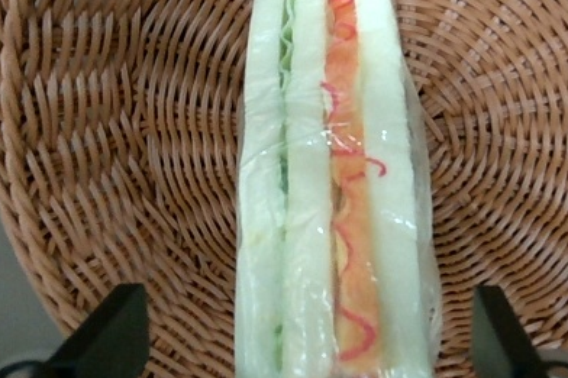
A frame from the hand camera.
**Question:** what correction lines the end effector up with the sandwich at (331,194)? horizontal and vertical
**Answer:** right 0.5 centimetres, up 3.3 centimetres

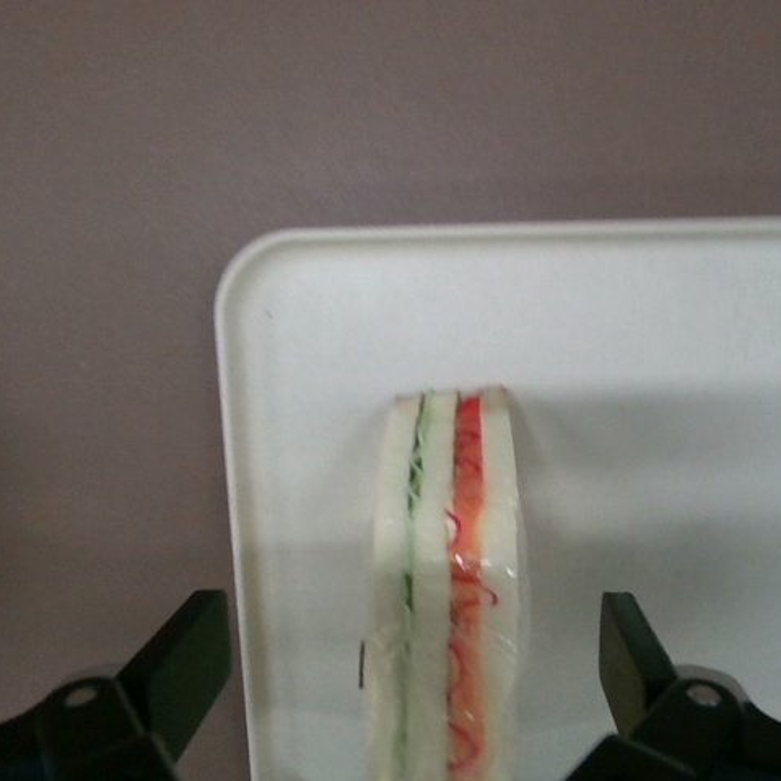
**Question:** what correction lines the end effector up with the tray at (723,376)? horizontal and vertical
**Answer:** right 11.6 centimetres, up 4.6 centimetres

